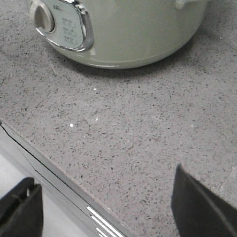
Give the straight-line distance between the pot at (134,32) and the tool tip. 0.223 m.
